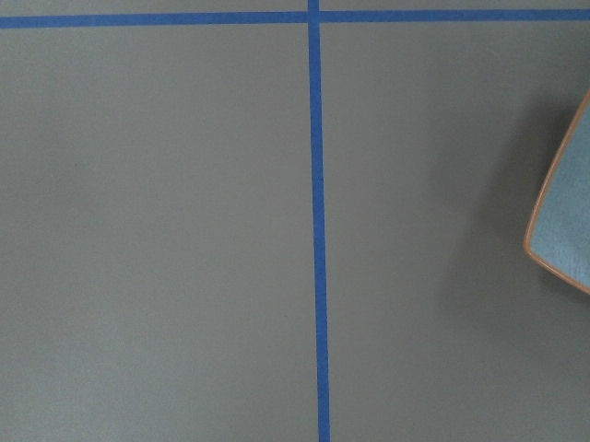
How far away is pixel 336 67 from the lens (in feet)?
1.22

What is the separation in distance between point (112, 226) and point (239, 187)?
0.11 m

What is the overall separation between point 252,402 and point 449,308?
193 millimetres

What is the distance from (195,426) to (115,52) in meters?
0.33

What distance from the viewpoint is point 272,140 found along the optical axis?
0.37m

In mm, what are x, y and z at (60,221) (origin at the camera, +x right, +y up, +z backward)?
(-202, 1, -368)

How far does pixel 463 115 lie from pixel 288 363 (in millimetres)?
266

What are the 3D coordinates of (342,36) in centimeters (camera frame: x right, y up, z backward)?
(4.1, 16.2, -37.1)

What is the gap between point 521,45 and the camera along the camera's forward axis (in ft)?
1.23

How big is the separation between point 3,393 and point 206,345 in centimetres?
18.2

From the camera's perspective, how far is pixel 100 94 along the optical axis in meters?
0.37

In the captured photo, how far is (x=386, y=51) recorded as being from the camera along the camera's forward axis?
1.220ft

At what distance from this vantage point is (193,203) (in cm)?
37.1

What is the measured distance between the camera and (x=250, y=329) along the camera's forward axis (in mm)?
374

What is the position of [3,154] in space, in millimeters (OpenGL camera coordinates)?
(-250, 59, -366)

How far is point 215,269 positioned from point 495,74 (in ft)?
0.98

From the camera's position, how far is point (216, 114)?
0.37 metres

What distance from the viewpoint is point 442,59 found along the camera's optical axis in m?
0.37
